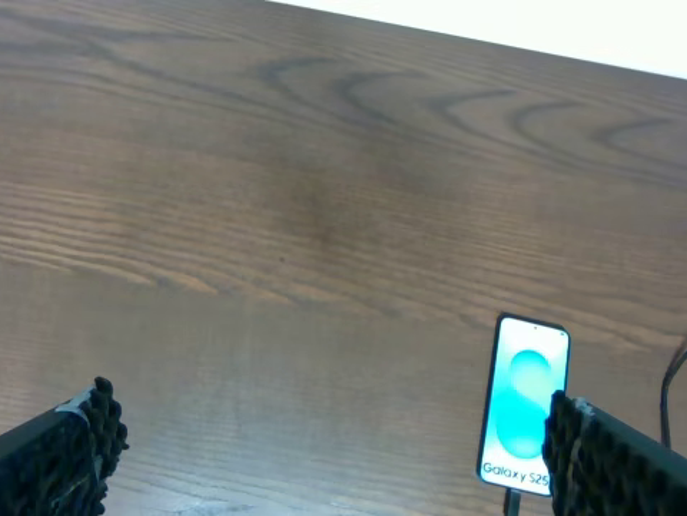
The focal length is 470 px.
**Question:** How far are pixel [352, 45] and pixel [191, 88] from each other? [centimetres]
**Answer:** 19.3 cm

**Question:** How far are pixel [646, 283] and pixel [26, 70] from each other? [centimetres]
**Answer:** 70.5 cm

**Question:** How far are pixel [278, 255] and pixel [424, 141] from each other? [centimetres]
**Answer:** 20.9 cm

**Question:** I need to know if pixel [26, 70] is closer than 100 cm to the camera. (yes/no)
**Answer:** Yes

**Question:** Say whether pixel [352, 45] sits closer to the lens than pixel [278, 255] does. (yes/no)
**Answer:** No

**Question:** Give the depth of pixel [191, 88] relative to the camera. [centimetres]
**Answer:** 50.4 cm

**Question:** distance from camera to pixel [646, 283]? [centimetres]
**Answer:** 50.7 cm

